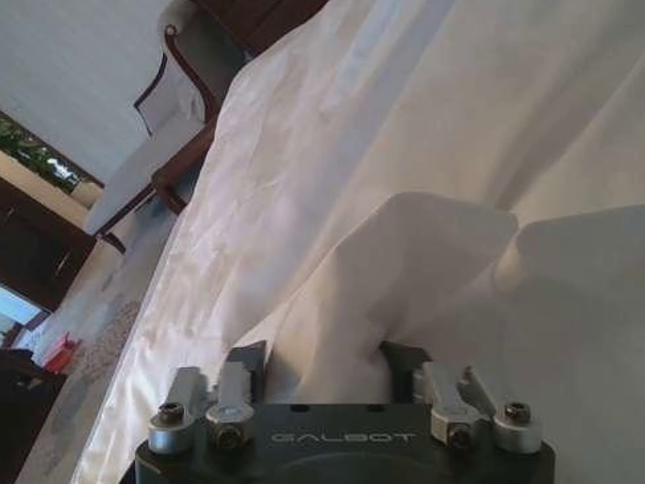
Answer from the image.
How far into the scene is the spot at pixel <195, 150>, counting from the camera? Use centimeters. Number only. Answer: 184.0
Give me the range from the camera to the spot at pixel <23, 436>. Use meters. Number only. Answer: 2.954
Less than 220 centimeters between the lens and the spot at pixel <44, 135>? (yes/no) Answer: no
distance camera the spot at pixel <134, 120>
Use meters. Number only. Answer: 4.018
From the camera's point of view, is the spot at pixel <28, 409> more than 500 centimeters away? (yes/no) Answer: no
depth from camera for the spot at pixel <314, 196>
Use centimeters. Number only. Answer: 39.9
